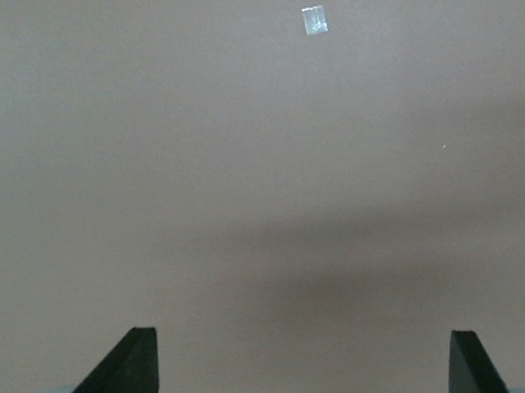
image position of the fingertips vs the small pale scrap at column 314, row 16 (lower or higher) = lower
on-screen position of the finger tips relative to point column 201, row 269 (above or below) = below
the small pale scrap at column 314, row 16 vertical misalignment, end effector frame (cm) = up: 17.8
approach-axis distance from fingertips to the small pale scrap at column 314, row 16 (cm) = 39.5
